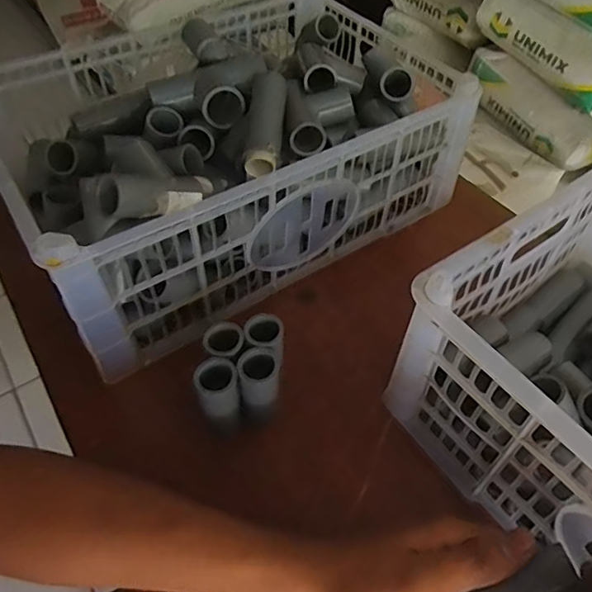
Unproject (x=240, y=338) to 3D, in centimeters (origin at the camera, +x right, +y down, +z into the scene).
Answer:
(-3.9, 3.0, 37.3)

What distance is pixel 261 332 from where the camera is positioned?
0.375 meters

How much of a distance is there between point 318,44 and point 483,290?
1.225 ft

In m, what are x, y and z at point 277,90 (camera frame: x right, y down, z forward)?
(-0.017, -0.193, 0.463)

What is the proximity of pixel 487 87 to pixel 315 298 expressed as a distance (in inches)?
34.24

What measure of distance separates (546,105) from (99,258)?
3.311 feet

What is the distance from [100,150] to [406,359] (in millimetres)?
333

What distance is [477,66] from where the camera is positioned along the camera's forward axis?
3.587ft

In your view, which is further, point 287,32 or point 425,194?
point 287,32

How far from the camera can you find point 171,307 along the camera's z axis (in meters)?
0.413

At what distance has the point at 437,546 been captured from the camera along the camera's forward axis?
0.280 m

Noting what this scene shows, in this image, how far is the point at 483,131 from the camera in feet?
3.267

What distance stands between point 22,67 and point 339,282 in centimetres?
35.3

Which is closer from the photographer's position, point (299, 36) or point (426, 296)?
point (426, 296)

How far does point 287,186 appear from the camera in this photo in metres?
0.392

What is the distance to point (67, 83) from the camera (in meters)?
0.506

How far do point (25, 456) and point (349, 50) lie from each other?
51.7 centimetres

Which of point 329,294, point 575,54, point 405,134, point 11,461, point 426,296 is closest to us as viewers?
point 426,296

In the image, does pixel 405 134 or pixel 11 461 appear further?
pixel 405 134

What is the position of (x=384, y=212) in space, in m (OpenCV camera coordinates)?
(0.092, -0.087, 0.516)

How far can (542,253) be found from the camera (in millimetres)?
390

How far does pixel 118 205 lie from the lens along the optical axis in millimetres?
369

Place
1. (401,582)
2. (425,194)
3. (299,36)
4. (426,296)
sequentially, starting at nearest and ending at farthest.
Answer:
(401,582), (426,296), (425,194), (299,36)
